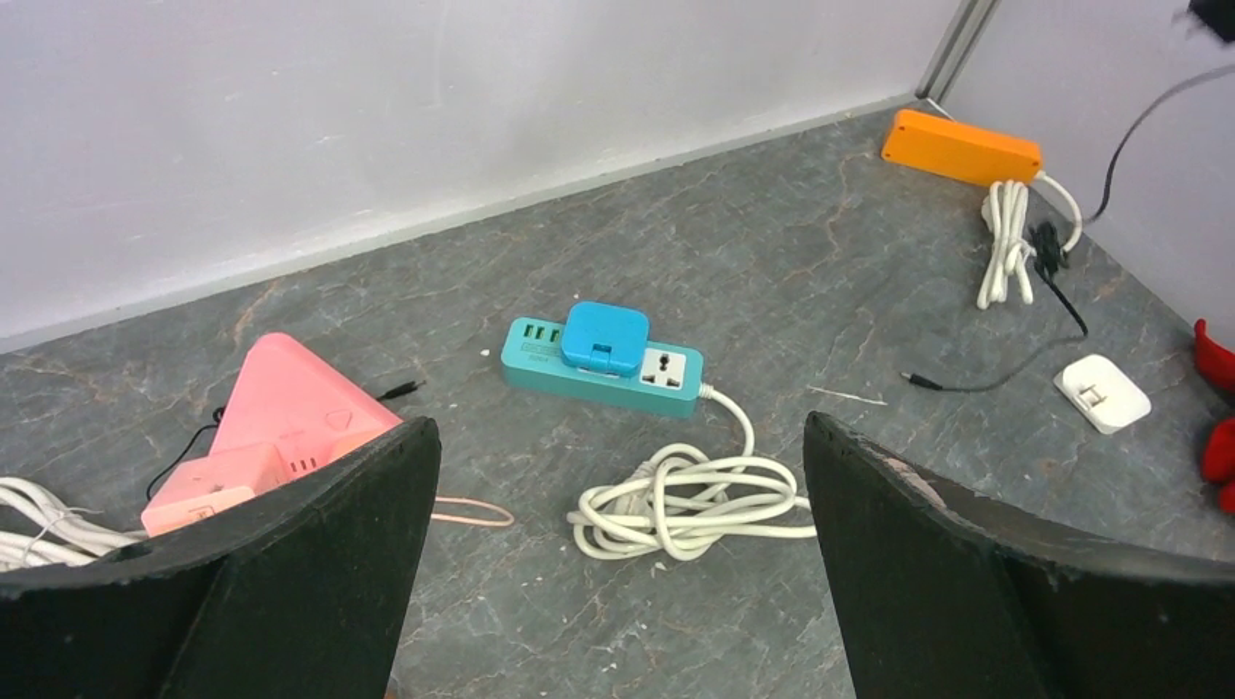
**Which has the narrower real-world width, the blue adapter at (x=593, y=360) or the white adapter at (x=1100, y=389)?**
the white adapter

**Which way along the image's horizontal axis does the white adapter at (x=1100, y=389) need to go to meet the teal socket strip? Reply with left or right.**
left

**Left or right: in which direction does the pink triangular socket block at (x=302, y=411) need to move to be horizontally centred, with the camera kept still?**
right

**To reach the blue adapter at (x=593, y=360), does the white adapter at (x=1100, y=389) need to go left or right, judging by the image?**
left

